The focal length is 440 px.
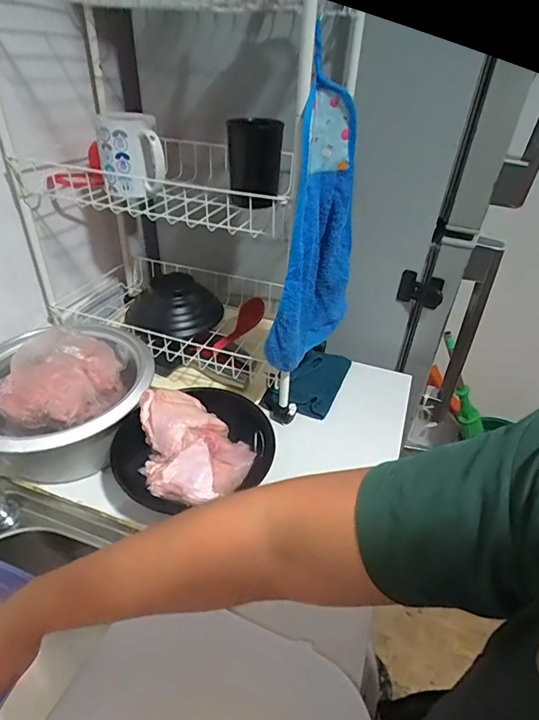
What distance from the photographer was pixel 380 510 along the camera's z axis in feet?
0.839

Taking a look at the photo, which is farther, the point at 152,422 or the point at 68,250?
the point at 68,250

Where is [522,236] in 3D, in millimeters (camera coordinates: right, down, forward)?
(392, -190, 687)

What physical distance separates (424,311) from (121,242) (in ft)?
1.807

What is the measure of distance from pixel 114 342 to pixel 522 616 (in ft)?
1.854

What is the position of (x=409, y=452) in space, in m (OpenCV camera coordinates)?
(0.534, 0.350, 1.690)

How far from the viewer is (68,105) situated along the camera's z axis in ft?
2.202

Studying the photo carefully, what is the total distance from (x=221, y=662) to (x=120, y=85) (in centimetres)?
80.5

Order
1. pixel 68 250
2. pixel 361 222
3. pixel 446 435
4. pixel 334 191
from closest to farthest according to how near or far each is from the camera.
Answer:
pixel 334 191 < pixel 68 250 < pixel 361 222 < pixel 446 435

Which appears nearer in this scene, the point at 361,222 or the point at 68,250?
the point at 68,250

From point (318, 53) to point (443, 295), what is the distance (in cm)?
40.3

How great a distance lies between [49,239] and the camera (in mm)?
687

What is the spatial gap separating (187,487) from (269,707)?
8.36 inches

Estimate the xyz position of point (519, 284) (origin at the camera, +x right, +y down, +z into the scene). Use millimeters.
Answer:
(428, -130, 761)

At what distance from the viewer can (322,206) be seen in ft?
1.631

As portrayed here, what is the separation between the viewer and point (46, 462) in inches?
22.86

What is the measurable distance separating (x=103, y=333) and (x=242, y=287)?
10.67 inches

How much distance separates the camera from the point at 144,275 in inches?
34.23

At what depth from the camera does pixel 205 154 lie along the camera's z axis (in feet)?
2.241

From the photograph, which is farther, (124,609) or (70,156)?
(70,156)

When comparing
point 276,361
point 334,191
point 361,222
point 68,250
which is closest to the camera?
point 334,191

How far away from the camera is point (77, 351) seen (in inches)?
22.51

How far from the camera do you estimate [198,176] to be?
70.7cm
